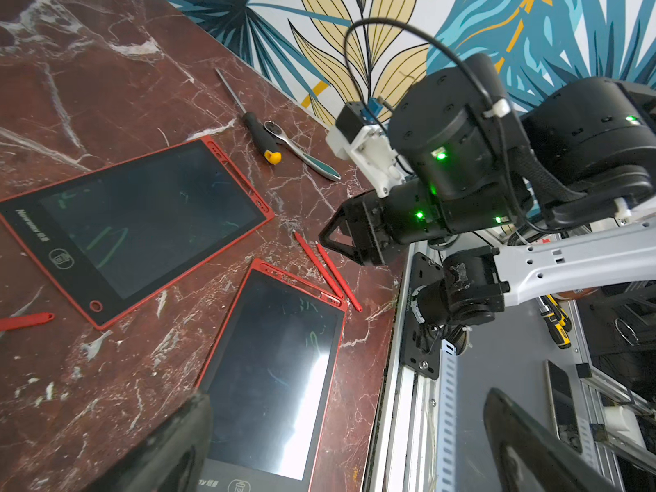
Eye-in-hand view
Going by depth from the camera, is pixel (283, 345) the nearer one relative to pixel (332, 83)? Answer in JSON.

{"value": true}

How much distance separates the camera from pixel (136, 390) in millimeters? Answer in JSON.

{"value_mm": 263}

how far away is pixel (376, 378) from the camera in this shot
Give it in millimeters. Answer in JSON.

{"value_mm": 377}

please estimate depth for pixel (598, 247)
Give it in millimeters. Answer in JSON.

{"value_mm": 292}

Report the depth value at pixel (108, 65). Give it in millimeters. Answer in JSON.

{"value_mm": 382}

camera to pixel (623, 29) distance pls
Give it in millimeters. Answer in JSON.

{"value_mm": 363}

